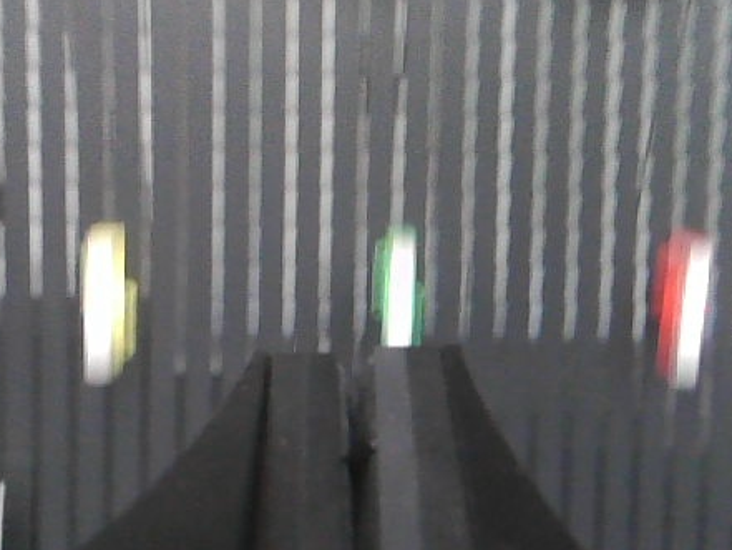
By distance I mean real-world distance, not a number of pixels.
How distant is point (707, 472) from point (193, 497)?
36.5cm

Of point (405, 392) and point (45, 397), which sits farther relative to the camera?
point (45, 397)

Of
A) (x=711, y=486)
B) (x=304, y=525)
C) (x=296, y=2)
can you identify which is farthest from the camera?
(x=711, y=486)

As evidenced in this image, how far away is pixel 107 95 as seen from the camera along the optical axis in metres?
0.362

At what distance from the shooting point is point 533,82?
368mm

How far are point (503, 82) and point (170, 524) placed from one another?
1.057 feet

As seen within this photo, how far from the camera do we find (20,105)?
0.361 m

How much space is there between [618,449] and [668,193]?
0.393 ft

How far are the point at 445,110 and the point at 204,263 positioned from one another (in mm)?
130

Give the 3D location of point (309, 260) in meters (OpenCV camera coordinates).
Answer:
(-0.026, -0.007, 0.373)

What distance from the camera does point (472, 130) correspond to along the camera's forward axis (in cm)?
36.9

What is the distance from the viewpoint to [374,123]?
36.7 cm

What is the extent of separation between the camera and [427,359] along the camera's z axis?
109 millimetres

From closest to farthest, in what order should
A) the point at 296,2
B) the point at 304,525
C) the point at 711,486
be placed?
1. the point at 304,525
2. the point at 296,2
3. the point at 711,486

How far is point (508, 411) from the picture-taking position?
0.384m

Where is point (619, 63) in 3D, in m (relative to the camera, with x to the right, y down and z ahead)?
(0.116, -0.096, 0.369)

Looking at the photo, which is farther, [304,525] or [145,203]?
[145,203]

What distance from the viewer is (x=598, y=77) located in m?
0.369

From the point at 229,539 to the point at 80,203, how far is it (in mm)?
319

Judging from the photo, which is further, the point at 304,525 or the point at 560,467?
the point at 560,467

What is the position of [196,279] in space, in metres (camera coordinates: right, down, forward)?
(-0.077, 0.002, 0.371)

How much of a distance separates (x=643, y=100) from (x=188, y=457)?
13.18 inches

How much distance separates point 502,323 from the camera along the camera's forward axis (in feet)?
1.246
